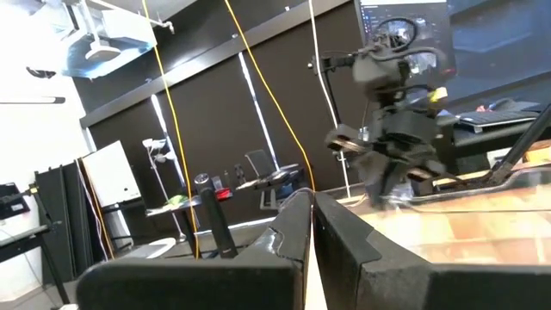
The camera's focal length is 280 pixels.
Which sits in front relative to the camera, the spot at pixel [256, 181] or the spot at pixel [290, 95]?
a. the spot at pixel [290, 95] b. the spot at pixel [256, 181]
b
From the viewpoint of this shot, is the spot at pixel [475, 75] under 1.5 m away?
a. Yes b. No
b
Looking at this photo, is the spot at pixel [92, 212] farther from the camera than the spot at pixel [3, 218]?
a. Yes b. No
a
